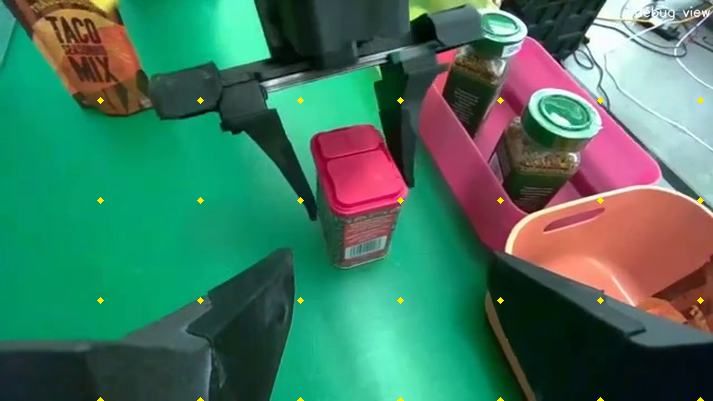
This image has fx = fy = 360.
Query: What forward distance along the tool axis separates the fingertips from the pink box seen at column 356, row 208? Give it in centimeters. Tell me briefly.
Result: Close to 10.0 cm.
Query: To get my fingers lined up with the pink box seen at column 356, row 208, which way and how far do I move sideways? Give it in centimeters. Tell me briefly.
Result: My estimate is 1.3 cm left.
